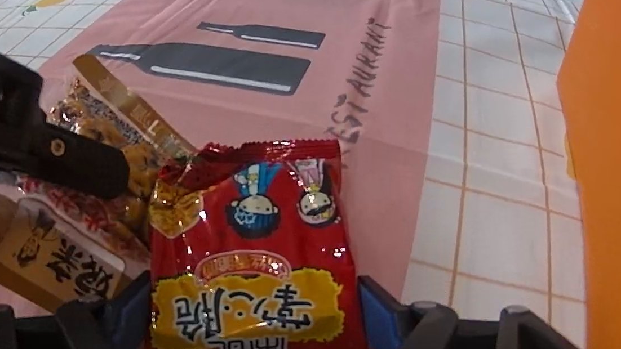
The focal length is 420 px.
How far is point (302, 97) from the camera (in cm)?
25.1
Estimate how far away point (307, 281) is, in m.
0.131
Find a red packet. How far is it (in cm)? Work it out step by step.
Location: (253, 269)
Edge pixels: (152, 272), (355, 270)
Span in pixels = sqrt((355 - 152)^2 + (272 - 270)^2) = 203 px
Actual span ≈ 6.5 cm
Distance from the camera = focal length * actual span / span in pixels = 420 * 6.5 / 203 = 13.4 cm
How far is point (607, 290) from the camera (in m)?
0.131
